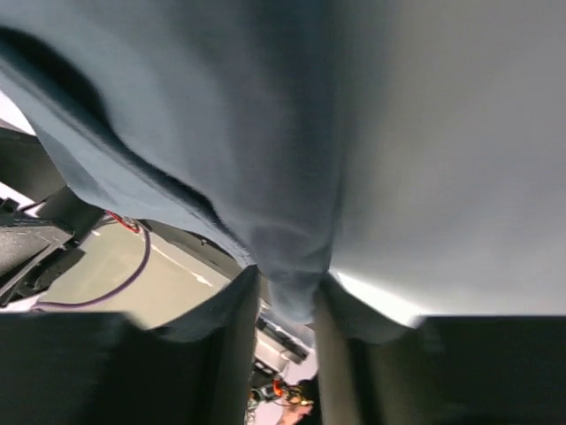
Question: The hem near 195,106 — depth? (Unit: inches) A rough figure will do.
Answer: Approx. 5 in

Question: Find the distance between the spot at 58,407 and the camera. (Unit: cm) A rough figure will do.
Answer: Approx. 4 cm

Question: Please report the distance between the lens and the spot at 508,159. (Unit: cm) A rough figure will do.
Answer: Approx. 10 cm

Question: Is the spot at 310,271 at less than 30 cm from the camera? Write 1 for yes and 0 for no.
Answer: 1

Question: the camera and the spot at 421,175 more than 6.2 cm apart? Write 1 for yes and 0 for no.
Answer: 1

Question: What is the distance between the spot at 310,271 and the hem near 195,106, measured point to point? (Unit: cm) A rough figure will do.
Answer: Approx. 8 cm

